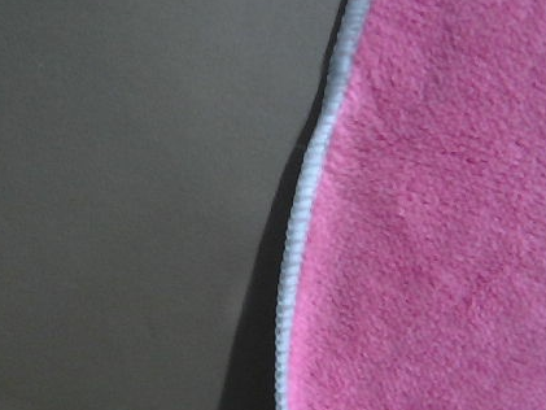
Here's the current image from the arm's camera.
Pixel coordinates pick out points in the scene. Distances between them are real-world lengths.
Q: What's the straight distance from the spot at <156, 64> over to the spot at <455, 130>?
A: 87 mm.
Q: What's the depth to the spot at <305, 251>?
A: 173 mm.
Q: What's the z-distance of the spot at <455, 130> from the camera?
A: 176 mm.
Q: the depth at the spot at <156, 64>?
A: 168 mm.
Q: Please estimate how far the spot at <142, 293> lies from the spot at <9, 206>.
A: 44 mm.
